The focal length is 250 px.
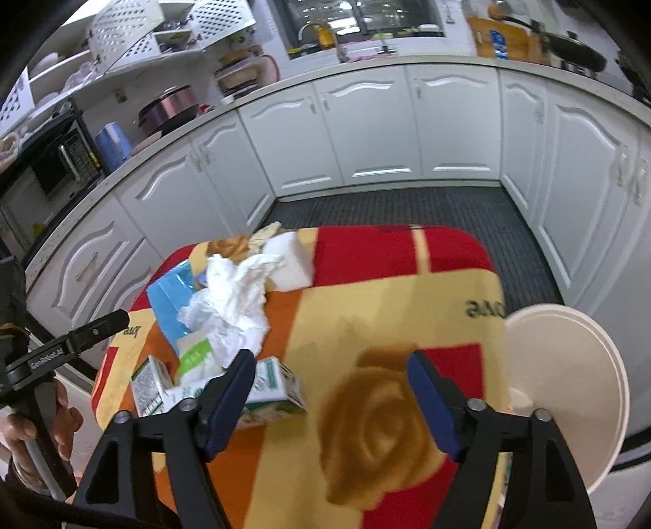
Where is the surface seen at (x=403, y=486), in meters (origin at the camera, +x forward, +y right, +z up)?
(0.129, 0.053, -0.139)

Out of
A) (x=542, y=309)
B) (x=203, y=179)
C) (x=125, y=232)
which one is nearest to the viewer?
(x=542, y=309)

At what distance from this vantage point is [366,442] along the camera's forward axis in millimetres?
160

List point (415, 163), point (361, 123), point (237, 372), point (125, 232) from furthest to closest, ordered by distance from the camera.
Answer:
point (415, 163), point (361, 123), point (125, 232), point (237, 372)

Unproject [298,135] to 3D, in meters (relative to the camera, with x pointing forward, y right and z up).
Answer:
(1.162, -0.158, 0.825)

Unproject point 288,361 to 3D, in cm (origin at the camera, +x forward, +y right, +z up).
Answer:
(22.4, -3.6, -6.8)

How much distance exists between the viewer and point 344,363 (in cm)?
20.9

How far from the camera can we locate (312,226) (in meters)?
1.29

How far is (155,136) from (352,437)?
1.13 metres

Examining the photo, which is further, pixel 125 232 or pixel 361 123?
pixel 361 123

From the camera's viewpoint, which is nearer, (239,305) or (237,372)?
(237,372)

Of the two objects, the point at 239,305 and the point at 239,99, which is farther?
the point at 239,99

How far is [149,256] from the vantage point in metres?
0.69

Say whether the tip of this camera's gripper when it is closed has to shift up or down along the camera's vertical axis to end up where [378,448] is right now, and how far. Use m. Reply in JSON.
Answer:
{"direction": "down", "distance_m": 0.080}

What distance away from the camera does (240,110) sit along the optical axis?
3.483ft

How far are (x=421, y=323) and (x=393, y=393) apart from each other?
6.8 centimetres

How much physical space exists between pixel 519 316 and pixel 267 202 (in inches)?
56.77

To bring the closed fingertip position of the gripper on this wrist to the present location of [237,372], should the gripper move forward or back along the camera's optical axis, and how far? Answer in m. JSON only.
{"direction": "back", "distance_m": 0.039}

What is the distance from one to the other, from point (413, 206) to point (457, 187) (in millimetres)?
328

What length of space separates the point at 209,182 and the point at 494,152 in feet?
4.68

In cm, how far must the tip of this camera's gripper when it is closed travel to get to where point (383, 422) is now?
8.5

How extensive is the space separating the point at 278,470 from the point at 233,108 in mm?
1499

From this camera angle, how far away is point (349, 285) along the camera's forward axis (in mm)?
264

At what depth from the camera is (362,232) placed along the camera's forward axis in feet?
1.03

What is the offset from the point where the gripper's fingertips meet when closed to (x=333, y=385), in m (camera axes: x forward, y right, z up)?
(0.069, 0.004, -0.044)

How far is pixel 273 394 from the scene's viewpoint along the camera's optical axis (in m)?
0.16

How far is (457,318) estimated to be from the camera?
0.20 metres
